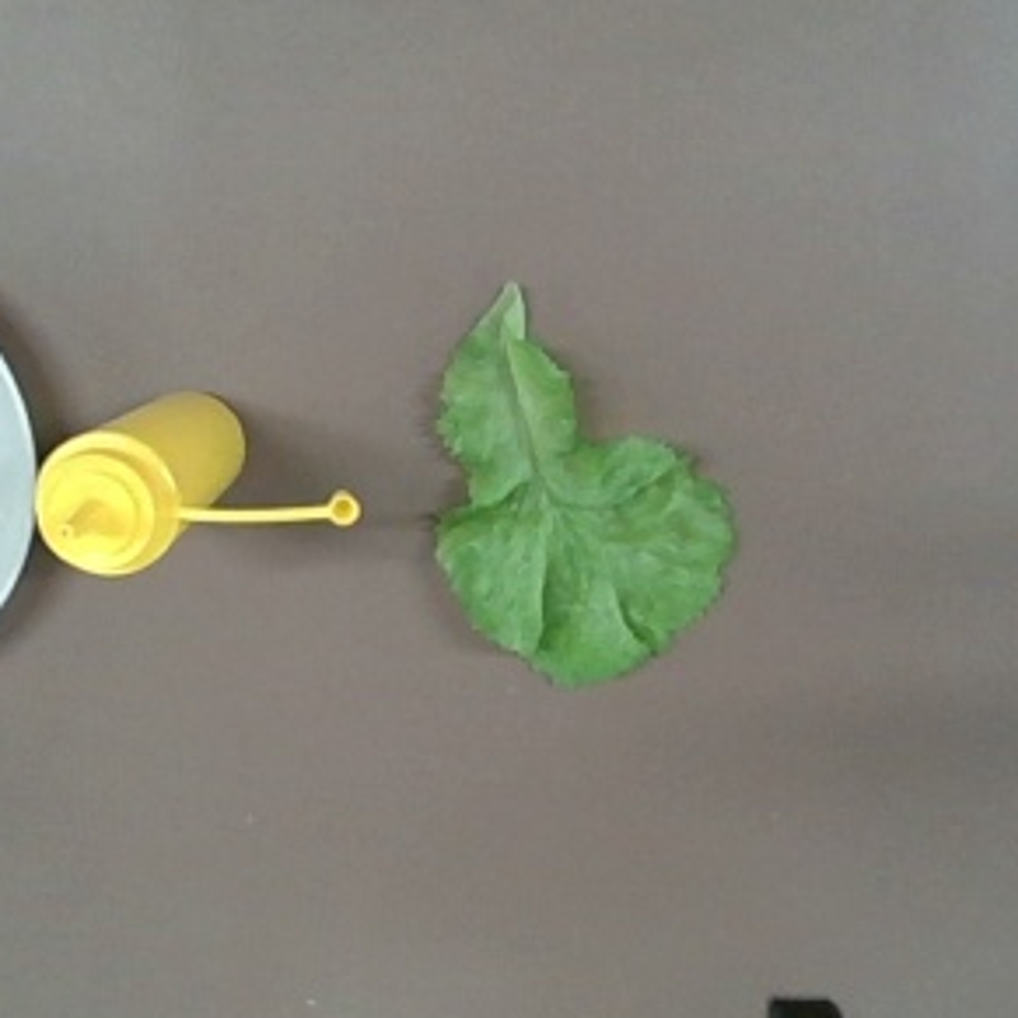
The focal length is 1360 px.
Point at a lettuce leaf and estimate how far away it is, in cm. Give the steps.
Pixel: (582, 550)
Edge pixels: (441, 403), (673, 631)
Span in the image = √((673 - 441)² + (631 - 403)²) = 325 px
Real span ≈ 14.0 cm
Distance = focal length · real span / span in the image = 1360 · 14.0 / 325 = 58.6 cm
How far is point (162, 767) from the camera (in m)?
0.61
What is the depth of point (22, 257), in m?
0.56
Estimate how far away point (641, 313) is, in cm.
56.4
